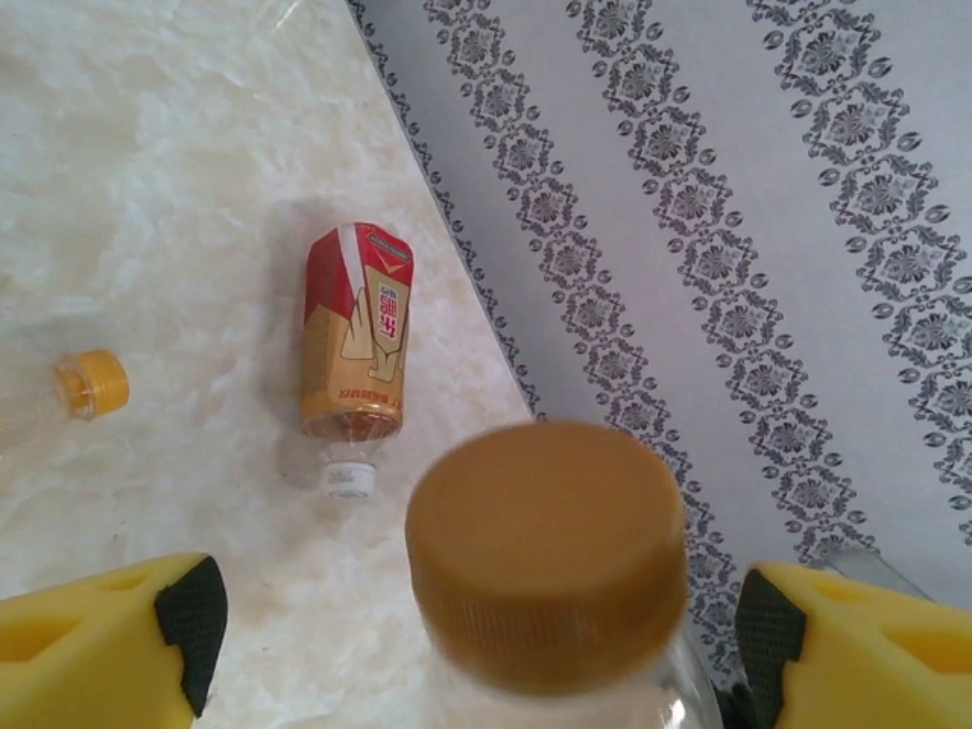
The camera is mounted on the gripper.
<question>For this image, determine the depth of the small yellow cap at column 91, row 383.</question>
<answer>26.2 centimeters, roughly.</answer>
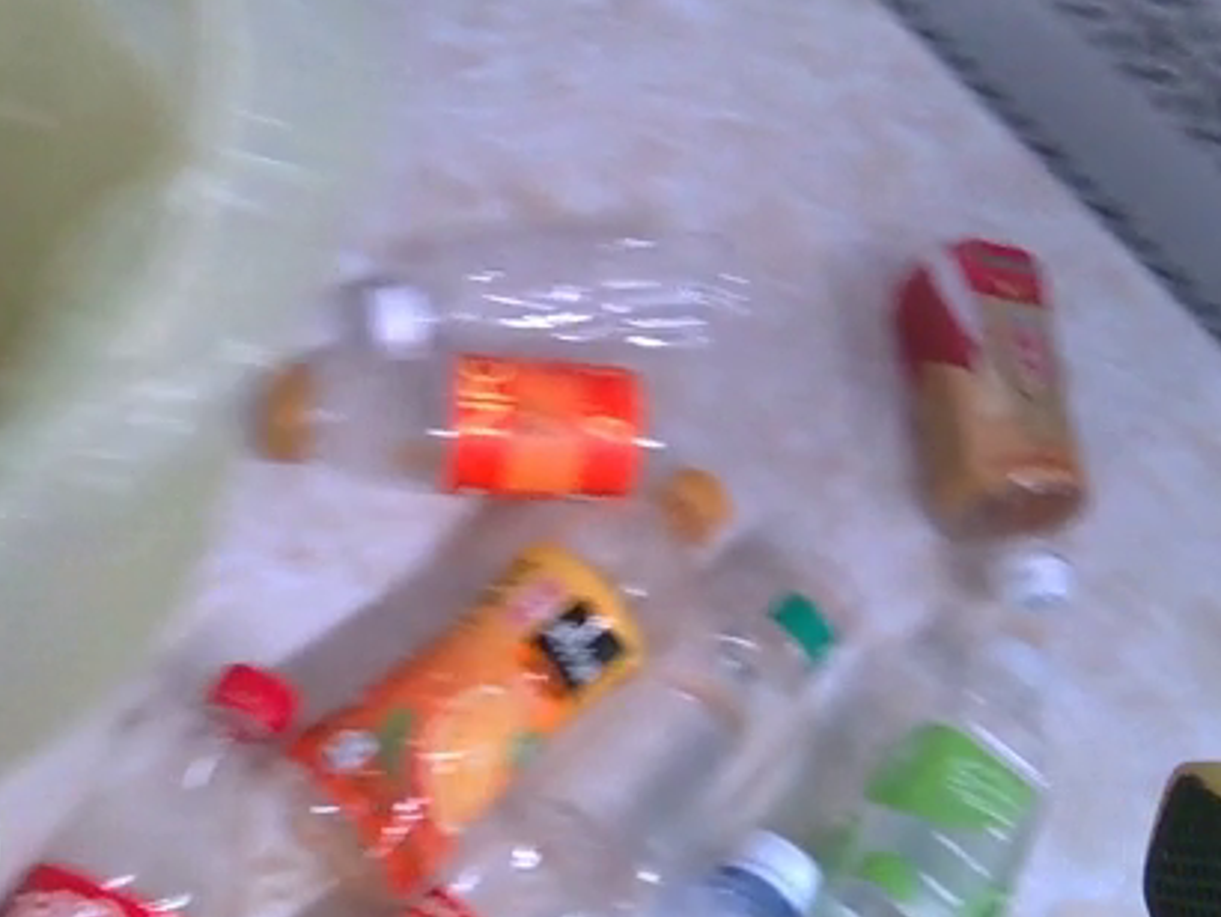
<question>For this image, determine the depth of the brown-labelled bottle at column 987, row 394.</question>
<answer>53.6 centimeters, roughly.</answer>
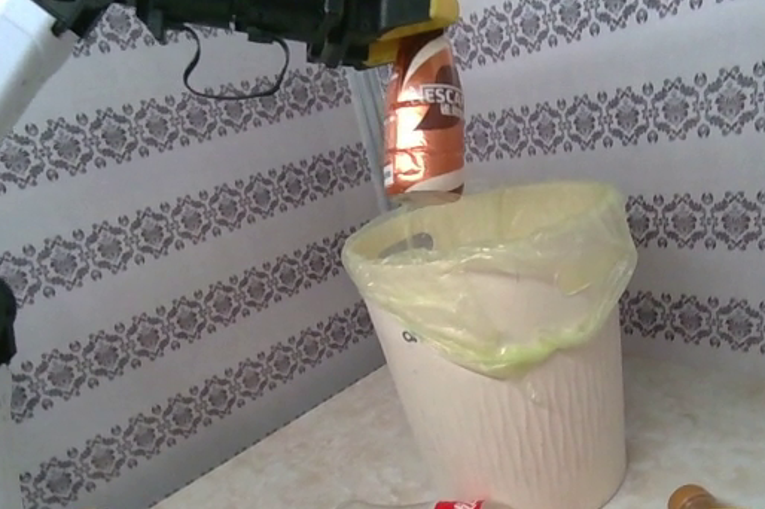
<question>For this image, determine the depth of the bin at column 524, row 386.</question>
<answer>49.9 centimeters, roughly.</answer>
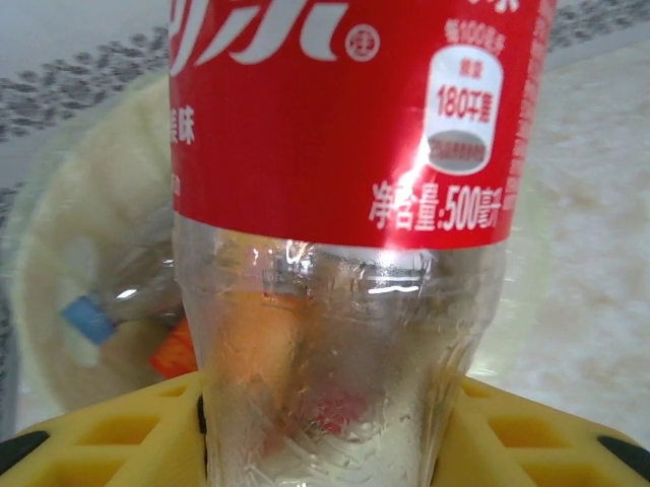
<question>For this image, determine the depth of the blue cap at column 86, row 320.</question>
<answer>24.1 centimeters, roughly.</answer>
